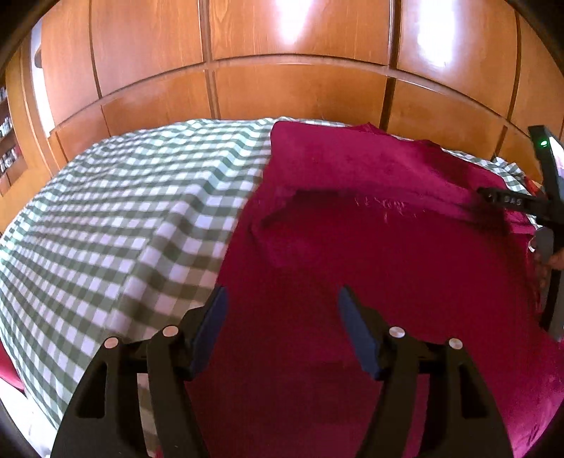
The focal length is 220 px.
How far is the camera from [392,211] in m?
0.188

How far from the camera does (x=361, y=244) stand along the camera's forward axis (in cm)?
16.7

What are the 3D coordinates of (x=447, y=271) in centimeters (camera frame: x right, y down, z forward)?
(14.0, 2.8, 14.6)

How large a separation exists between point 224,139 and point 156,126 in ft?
1.003

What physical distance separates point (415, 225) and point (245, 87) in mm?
433

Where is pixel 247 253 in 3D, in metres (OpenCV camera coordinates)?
(-0.026, 0.012, 0.164)

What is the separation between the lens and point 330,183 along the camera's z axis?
7.62 inches

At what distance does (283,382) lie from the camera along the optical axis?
105 mm

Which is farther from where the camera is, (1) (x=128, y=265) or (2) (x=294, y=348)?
(1) (x=128, y=265)

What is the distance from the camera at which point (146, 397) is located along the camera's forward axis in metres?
0.090

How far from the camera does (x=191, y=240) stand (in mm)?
183

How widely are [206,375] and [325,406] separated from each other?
72 mm

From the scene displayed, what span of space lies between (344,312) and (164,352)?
8.4cm

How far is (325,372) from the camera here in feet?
0.353

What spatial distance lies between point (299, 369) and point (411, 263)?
0.388 ft

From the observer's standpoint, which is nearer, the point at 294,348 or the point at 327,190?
the point at 294,348

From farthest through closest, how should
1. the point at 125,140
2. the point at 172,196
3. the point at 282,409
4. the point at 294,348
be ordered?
the point at 125,140, the point at 172,196, the point at 294,348, the point at 282,409

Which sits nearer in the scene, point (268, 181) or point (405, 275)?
point (405, 275)

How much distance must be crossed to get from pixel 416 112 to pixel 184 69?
1.772 ft

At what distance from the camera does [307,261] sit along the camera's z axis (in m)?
0.157

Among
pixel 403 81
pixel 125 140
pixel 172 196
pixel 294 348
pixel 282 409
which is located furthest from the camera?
pixel 125 140

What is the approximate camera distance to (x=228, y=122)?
38.5 centimetres

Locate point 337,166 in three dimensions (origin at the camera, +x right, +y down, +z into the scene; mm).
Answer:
(54, -70, 202)
